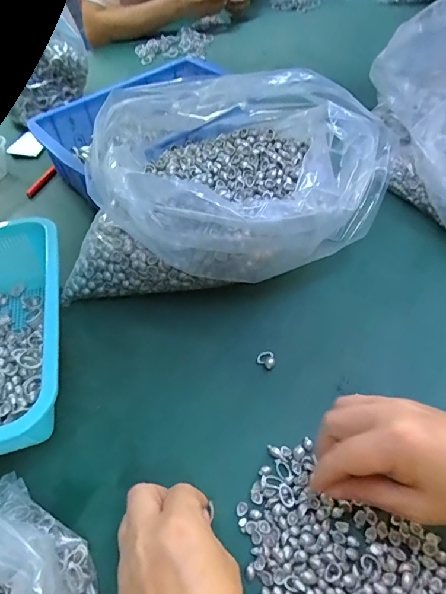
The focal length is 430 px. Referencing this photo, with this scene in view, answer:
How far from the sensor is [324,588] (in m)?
0.279

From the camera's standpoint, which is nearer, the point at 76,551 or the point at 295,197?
the point at 76,551

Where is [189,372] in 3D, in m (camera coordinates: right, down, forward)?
(-0.032, 0.072, 0.406)

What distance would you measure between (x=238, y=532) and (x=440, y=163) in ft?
1.382

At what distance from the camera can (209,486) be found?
0.335 m

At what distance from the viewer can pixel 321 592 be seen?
0.278m

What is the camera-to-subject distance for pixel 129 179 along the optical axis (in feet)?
1.226

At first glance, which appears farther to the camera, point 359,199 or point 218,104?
point 218,104

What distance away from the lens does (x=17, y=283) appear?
0.497m

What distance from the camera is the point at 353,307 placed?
43.7 cm

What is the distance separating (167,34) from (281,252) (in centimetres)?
84.2

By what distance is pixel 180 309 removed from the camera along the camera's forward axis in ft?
1.457

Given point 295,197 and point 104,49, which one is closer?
point 295,197

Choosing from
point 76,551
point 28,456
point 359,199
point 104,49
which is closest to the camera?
point 76,551

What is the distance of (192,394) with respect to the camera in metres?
0.392

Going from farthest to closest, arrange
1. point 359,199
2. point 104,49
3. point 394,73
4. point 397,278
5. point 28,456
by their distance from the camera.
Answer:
point 104,49 > point 394,73 > point 397,278 > point 359,199 > point 28,456

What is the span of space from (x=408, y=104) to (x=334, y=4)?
624 mm

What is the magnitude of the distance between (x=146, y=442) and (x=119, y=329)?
0.427 feet

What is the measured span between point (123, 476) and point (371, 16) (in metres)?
1.108

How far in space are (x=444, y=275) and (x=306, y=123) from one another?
0.719ft

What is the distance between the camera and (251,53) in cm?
94.6

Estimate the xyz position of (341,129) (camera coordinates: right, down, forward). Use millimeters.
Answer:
(117, -166, 425)

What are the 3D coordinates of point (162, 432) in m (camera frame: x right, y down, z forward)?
(-0.053, 0.118, 0.374)
